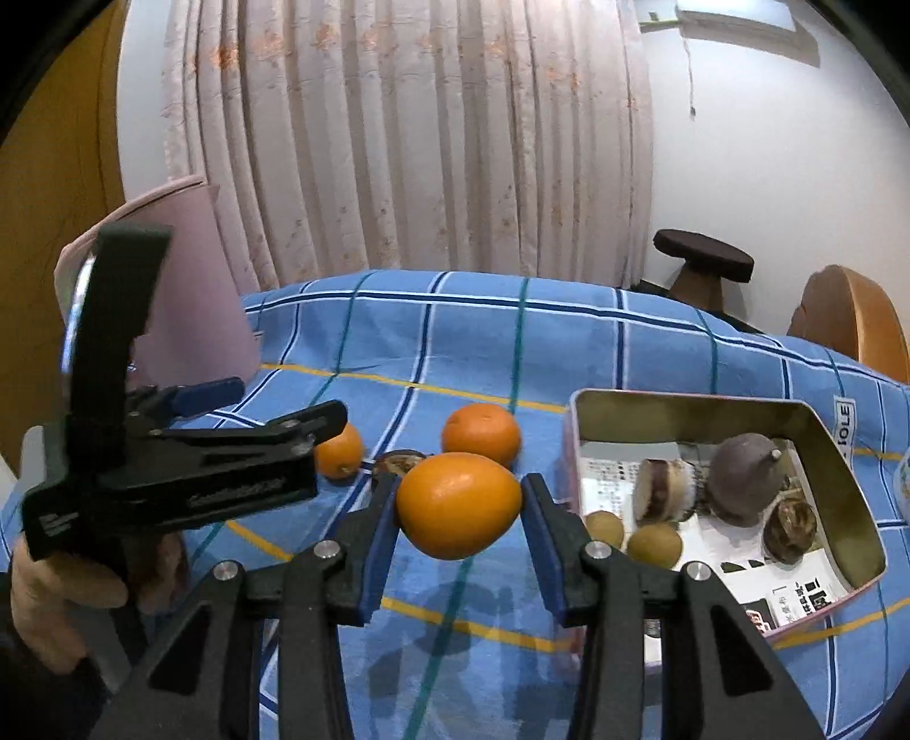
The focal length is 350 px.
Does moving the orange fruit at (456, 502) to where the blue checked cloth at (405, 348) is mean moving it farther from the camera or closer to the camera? farther
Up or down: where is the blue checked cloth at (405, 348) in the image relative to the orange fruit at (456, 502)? up
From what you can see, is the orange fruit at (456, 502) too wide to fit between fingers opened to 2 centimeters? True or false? true
